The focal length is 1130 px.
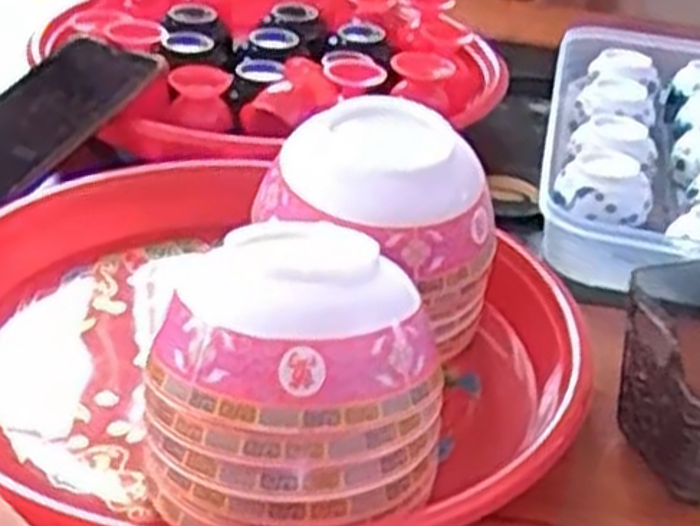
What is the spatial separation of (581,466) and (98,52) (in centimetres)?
41.1

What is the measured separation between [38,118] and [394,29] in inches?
11.72

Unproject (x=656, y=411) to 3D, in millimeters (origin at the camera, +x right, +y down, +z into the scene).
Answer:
(123, 60, 447)

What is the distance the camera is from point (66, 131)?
655mm

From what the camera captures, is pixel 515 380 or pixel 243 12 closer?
pixel 515 380

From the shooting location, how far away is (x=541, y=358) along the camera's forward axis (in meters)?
0.536

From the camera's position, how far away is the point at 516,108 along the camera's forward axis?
86.0 centimetres

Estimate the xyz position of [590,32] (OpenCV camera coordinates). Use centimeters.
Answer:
(19.3, -18.6, 89.6)

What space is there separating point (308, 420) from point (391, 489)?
5.0cm

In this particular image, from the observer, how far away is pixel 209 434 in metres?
0.398

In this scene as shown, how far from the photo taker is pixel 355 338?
1.306 feet

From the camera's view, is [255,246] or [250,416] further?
[255,246]

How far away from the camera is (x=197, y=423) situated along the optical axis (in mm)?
401

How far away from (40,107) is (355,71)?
18.7 centimetres

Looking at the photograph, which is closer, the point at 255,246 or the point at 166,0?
the point at 255,246

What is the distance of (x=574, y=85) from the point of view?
0.857 m

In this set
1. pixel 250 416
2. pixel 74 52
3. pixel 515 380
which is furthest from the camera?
pixel 74 52

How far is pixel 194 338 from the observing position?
0.404 m

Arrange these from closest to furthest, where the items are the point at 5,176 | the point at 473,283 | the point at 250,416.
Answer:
the point at 250,416
the point at 473,283
the point at 5,176

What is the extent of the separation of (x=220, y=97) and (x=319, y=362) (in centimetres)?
35.0

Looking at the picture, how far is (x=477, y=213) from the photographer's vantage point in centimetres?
50.7

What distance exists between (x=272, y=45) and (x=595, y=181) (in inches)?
10.07

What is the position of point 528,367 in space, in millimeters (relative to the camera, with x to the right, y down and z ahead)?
(88, 52, 555)
